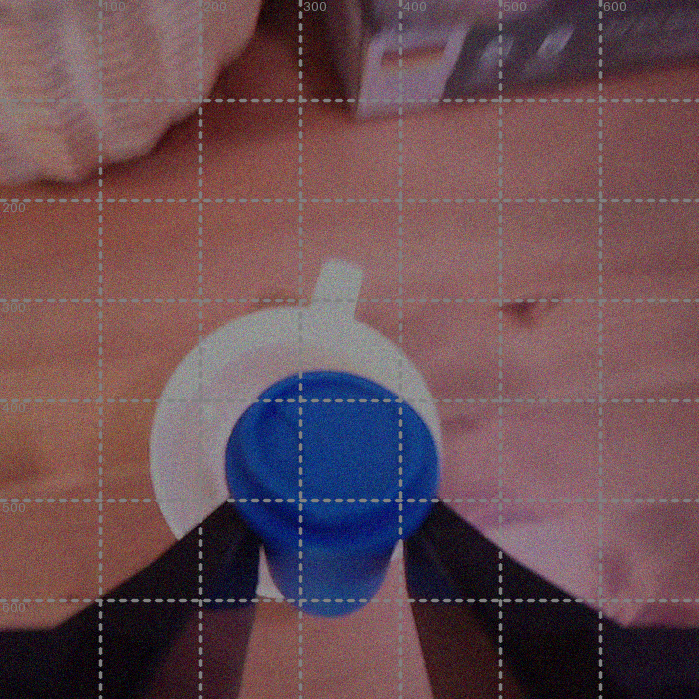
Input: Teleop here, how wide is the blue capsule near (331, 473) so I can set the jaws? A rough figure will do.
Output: Around 3 cm
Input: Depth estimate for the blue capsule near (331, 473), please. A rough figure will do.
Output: Around 9 cm
